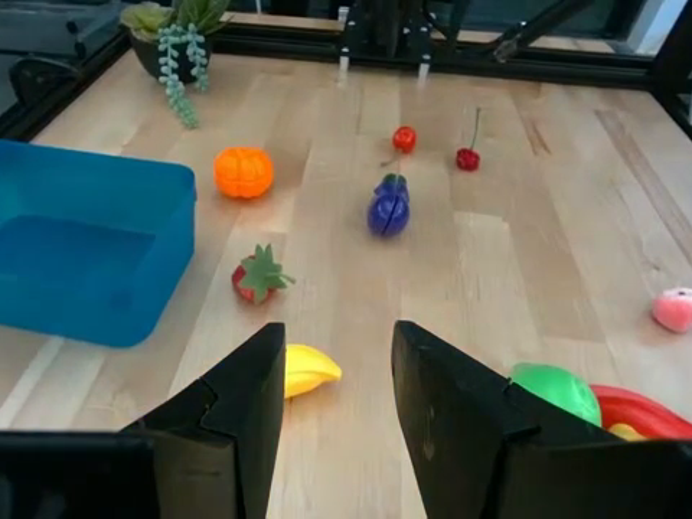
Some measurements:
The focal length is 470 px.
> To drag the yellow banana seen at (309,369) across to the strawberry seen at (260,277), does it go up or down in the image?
up
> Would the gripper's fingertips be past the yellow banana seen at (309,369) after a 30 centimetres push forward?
yes
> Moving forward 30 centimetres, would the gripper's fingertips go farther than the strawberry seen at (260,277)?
yes
